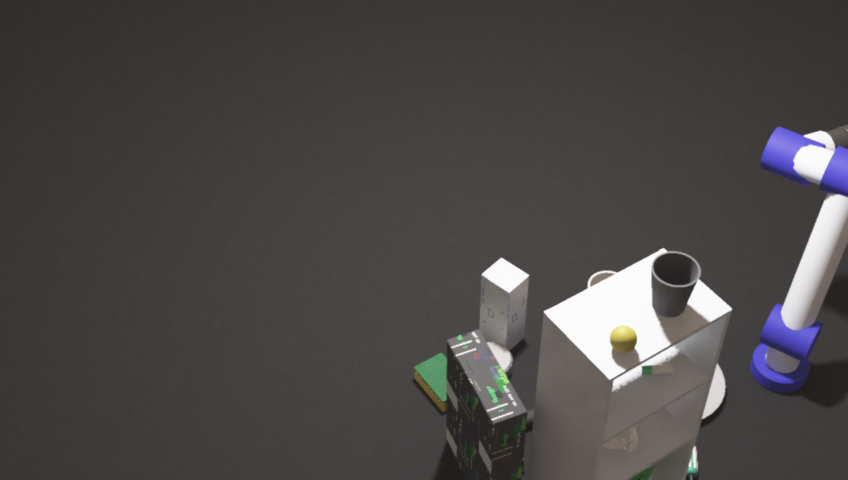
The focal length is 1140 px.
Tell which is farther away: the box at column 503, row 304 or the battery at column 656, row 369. The box.
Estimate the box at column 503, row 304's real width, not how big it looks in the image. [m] 0.09 metres.
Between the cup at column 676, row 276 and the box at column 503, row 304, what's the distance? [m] 0.53 metres.
